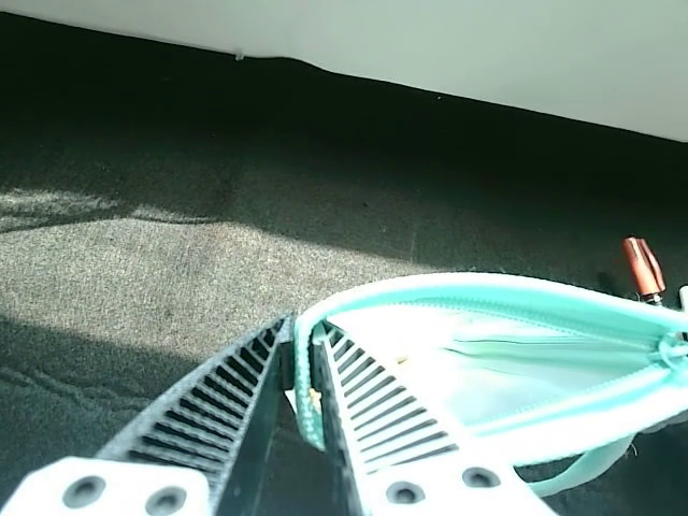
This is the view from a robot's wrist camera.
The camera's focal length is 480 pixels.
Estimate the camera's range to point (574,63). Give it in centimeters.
32.2
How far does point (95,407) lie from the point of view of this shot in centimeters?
26.3
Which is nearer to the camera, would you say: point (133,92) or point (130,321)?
point (130,321)
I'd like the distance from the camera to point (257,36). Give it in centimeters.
33.6
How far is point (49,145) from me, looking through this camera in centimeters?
32.0
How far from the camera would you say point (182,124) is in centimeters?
32.9
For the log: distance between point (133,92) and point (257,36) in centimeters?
9.3
